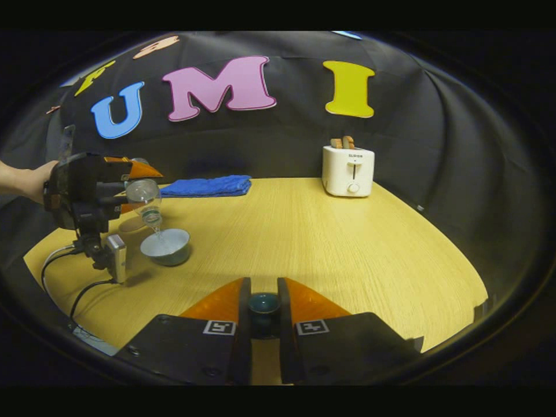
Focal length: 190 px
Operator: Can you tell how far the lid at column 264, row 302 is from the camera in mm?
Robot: 105
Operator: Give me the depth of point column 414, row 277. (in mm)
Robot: 207
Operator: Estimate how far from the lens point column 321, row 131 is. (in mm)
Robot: 584
